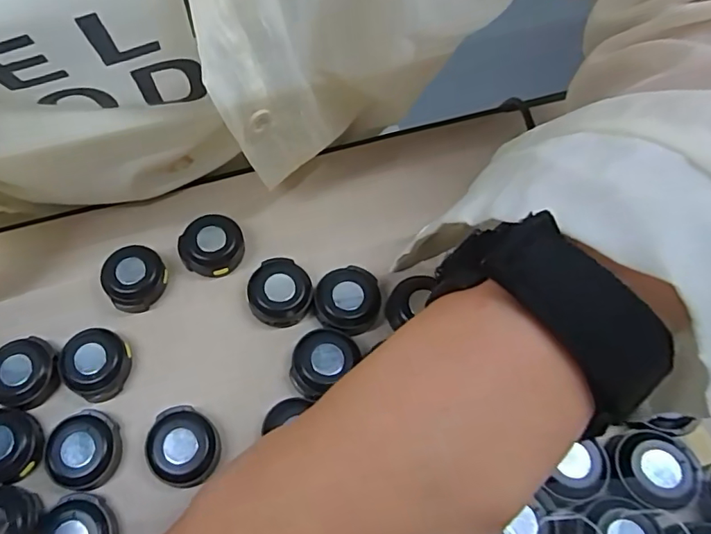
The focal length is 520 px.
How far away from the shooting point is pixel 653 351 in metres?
0.140

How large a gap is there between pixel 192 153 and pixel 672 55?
18.8 centimetres

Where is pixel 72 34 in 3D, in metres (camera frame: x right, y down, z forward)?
(-0.094, -0.077, 0.161)

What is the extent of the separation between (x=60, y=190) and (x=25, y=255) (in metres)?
0.040

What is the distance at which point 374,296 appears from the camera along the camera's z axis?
0.235 m

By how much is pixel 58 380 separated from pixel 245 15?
0.545ft

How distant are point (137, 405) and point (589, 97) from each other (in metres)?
0.211

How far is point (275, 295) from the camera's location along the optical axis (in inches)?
8.99

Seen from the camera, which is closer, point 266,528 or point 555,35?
point 266,528

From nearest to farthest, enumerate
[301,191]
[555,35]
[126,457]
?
[126,457] < [301,191] < [555,35]

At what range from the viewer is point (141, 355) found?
219 millimetres

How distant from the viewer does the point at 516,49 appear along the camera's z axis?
0.405m

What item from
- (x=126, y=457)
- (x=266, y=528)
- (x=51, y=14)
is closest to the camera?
(x=266, y=528)

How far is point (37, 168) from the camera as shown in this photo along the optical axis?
0.775 ft

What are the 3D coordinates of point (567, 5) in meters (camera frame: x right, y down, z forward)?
(0.129, -0.165, 0.366)

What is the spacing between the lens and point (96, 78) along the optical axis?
0.188 metres

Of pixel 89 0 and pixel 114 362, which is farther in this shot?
pixel 114 362

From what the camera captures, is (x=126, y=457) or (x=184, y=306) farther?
(x=184, y=306)

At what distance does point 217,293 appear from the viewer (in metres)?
0.237

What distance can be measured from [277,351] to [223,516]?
0.097 metres

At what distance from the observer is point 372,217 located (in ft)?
0.860

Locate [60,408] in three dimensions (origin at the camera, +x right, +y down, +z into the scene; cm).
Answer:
(-12.8, 6.1, 20.3)
